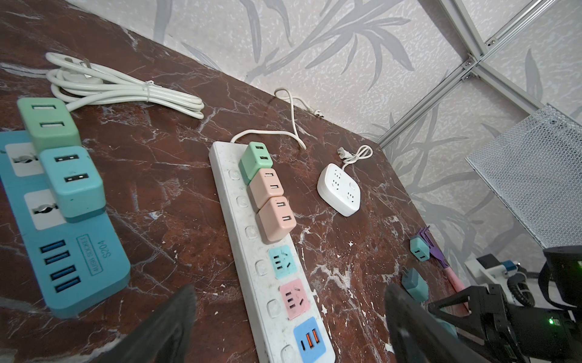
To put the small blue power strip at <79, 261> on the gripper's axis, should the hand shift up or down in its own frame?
down
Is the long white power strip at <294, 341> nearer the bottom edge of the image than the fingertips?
yes
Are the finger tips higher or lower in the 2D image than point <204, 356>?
higher
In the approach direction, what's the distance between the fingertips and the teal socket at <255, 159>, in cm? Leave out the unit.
19.3
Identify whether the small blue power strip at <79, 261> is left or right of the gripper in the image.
left
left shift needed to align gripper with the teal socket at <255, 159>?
yes
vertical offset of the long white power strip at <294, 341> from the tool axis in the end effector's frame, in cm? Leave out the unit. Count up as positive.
-15.2
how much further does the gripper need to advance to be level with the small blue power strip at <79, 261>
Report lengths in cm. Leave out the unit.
5.8
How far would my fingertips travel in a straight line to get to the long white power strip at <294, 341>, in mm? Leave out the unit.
163
